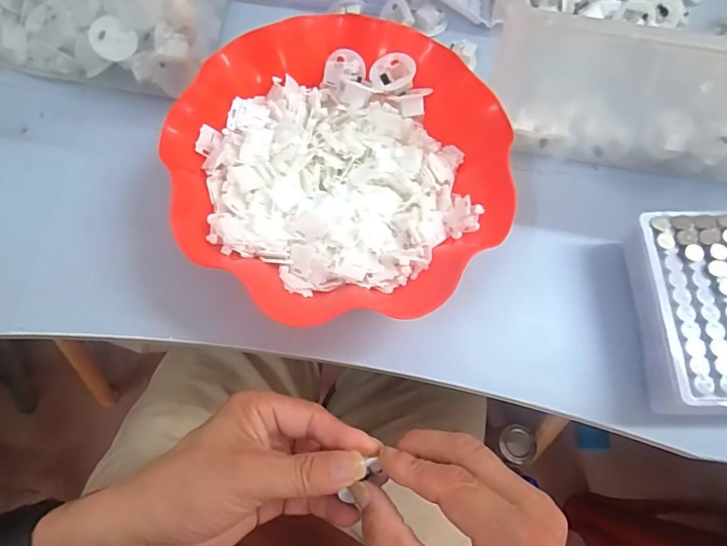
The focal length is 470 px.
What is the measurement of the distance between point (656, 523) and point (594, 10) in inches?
30.47

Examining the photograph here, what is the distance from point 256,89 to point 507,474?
0.302 m

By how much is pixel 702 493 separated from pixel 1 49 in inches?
52.15

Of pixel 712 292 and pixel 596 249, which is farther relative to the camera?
pixel 596 249

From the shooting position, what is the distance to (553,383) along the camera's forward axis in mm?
343

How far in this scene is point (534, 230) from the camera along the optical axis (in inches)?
14.64

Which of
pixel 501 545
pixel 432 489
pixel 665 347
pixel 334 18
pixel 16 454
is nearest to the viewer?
pixel 501 545

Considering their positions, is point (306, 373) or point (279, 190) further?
point (306, 373)

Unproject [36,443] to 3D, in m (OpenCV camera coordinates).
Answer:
(-0.646, 0.337, 0.881)

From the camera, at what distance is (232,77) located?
1.117 feet

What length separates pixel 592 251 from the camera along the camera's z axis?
368 mm

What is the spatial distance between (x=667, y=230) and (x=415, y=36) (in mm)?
219

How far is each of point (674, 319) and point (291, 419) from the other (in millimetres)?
251

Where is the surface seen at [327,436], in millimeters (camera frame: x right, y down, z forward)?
(-21, 92, 260)

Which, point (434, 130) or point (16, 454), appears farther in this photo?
point (16, 454)

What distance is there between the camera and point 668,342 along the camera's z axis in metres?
0.310

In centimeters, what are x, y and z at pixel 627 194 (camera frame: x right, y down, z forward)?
(20.6, -6.1, 39.2)

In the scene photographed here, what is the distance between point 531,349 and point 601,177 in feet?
0.511

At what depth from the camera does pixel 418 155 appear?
1.101 feet

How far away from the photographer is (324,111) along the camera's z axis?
0.352 metres

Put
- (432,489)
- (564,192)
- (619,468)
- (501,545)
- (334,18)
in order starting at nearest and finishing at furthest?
(501,545), (432,489), (334,18), (564,192), (619,468)

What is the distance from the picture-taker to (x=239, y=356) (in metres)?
0.443

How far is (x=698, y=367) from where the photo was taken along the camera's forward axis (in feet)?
1.008
